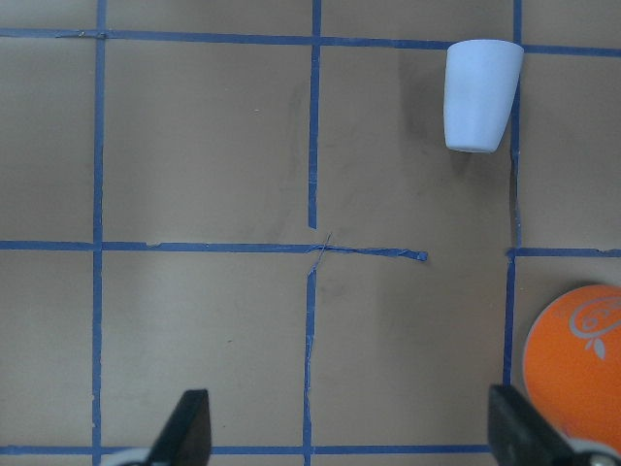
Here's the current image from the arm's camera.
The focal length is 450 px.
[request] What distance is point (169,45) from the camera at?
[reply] 507 millimeters
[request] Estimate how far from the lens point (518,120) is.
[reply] 531 millimeters
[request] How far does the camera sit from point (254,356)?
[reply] 524 millimeters
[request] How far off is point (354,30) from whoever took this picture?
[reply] 517 millimeters
